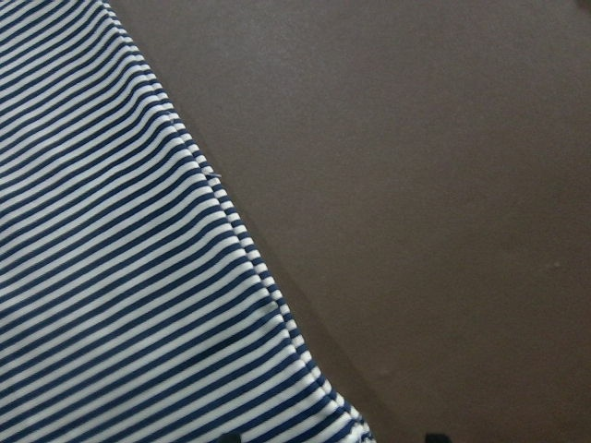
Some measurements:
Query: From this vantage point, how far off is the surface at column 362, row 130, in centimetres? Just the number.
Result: 18.6
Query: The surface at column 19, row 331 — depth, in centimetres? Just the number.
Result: 18.3
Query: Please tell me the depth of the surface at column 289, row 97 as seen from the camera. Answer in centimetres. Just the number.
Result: 19.5
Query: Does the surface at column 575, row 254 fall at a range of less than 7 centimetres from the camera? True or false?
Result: false
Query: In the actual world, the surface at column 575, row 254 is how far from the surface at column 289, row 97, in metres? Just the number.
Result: 0.134
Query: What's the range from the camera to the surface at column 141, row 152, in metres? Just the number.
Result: 0.191
